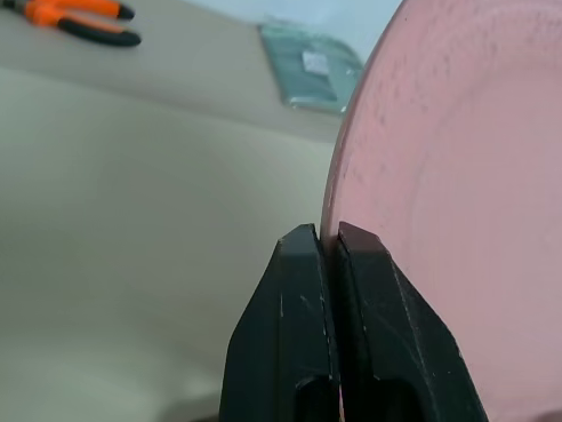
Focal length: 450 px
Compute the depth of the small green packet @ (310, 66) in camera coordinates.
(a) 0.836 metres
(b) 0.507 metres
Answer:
(b)
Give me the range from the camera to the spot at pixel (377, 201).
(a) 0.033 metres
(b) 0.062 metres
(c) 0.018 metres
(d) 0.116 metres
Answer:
(d)
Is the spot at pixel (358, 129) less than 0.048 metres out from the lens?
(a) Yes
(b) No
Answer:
(b)
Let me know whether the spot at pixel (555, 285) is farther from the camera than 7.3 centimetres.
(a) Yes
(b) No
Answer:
(a)
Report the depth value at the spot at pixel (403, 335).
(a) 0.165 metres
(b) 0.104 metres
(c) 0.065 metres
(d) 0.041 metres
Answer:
(c)
